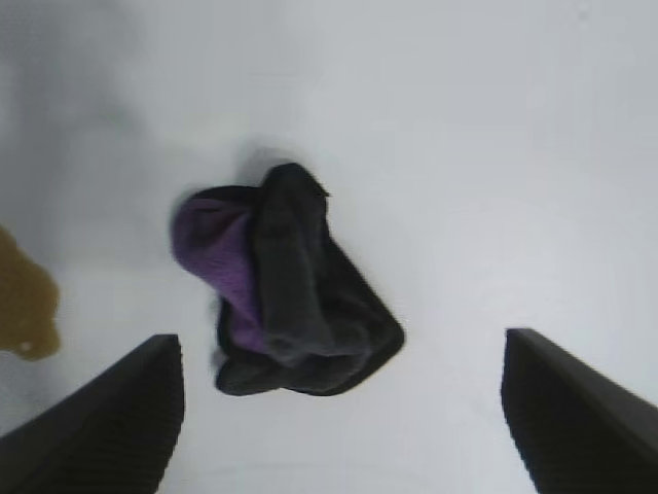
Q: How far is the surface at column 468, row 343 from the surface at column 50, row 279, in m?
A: ~0.228 m.
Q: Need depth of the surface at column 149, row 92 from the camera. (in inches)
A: ~11.1 in.
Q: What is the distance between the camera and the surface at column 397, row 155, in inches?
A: ~11.1 in.
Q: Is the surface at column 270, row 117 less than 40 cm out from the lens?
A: Yep.
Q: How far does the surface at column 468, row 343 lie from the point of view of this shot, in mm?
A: ~287 mm.
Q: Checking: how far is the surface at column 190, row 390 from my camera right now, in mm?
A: ~291 mm.
